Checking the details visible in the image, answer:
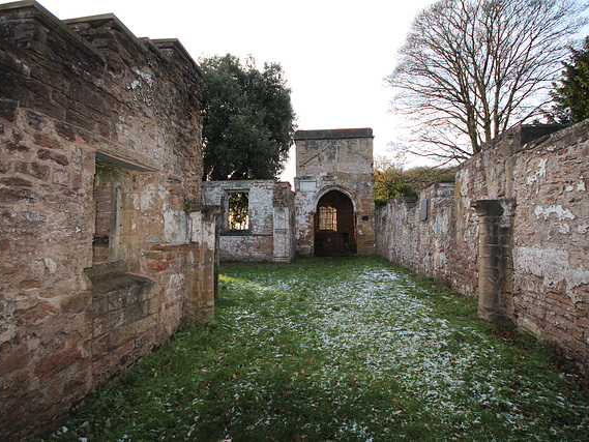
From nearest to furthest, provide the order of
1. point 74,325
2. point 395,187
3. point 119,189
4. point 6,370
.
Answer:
point 6,370 < point 74,325 < point 119,189 < point 395,187

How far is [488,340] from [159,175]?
5.06m

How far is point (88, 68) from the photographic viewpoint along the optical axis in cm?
296

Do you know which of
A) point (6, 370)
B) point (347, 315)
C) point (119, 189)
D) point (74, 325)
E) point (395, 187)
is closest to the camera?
point (6, 370)

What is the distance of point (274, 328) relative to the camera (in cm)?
524

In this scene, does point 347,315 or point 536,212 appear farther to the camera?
point 347,315

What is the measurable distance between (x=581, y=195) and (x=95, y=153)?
5.14m

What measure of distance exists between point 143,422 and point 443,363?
10.6 ft

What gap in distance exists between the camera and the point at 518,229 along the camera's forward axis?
4.76 m

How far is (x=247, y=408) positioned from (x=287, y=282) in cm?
680

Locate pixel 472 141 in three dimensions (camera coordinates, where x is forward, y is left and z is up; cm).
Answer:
(1436, -798, 358)

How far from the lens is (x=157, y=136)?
4.22 metres

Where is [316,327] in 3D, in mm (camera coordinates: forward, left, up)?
(5290, -358, -1771)

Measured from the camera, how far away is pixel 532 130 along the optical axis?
183 inches

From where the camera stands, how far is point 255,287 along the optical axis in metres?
8.88

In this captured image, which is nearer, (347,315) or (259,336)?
(259,336)

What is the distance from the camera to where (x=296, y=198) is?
18.0m

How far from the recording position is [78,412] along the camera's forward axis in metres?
2.73

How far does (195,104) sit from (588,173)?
17.7ft

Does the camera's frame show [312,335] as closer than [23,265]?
No

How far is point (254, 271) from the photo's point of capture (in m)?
12.1

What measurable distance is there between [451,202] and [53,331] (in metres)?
7.79

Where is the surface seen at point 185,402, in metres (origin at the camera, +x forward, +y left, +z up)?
(3.05, 1.05, -1.75)
